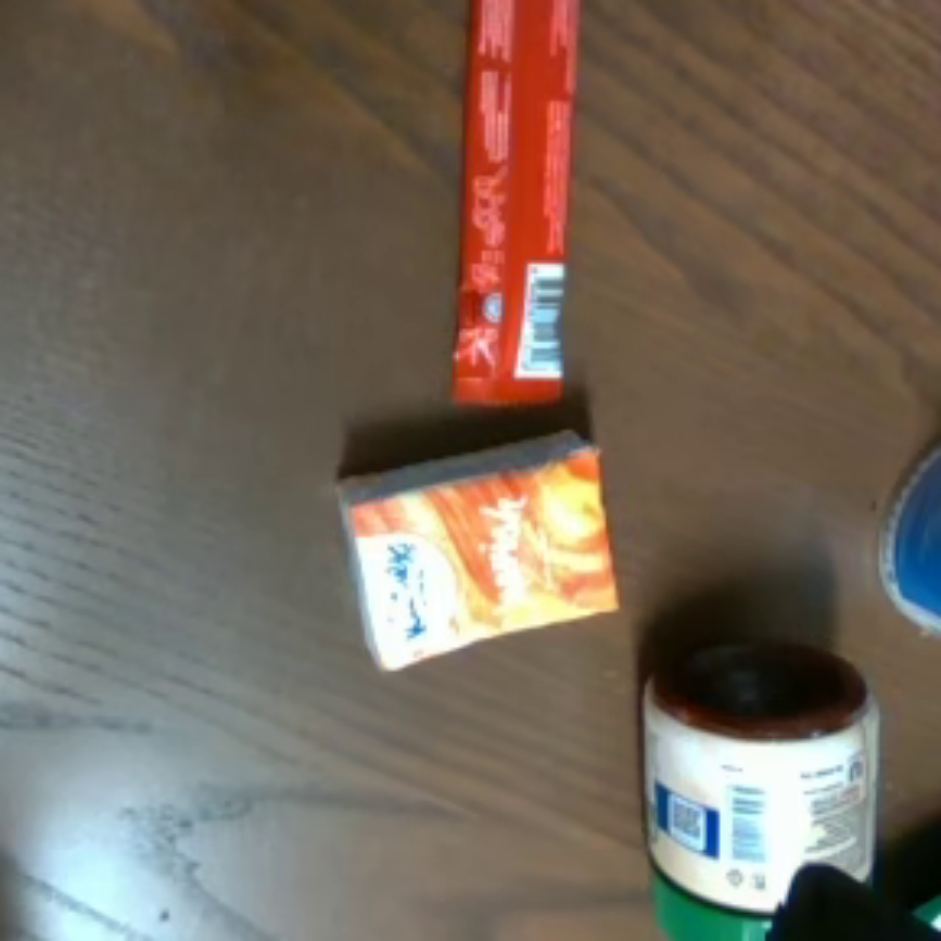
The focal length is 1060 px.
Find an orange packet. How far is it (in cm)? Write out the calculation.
Position in the image: (477, 532)
Opposite edges: (357, 577), (602, 525)
Span in pixels = √((602 - 357)² + (577 - 525)²) = 250 px
True span ≈ 7.1 cm
Depth = focal length · true span / span in pixels = 1060 · 7.1 / 250 = 30.1 cm
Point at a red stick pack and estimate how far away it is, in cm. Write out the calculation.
Position in the image: (512, 294)
Opposite edges: (462, 181), (567, 186)
Span in pixels = √((567 - 462)² + (186 - 181)²) = 105 px
True span ≈ 2.9 cm
Depth = focal length · true span / span in pixels = 1060 · 2.9 / 105 = 29.3 cm
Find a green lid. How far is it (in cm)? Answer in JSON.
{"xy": [714, 936], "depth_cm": 32.1}
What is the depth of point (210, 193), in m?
0.29
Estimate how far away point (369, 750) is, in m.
0.34
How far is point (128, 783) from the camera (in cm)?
33.1
